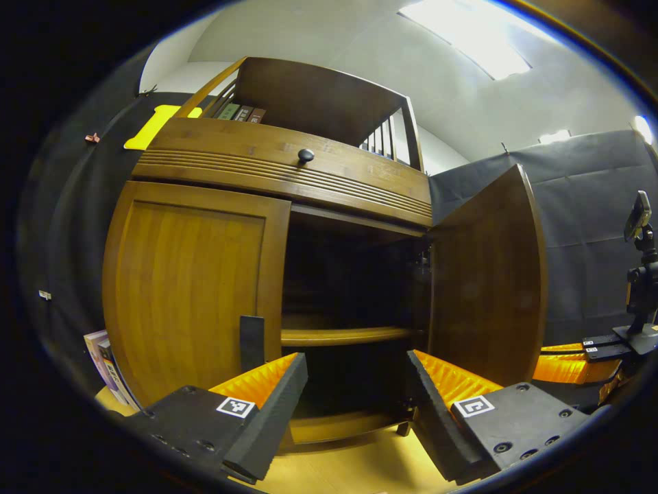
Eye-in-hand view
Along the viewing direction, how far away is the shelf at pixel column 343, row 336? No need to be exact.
36 cm

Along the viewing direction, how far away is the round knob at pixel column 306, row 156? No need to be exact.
31 cm

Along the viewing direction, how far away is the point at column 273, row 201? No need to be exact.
30 cm

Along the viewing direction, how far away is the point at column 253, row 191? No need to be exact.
30 cm

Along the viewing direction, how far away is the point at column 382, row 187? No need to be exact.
37 cm

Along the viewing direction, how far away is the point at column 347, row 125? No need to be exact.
74 cm

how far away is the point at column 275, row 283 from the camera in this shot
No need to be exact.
28 cm

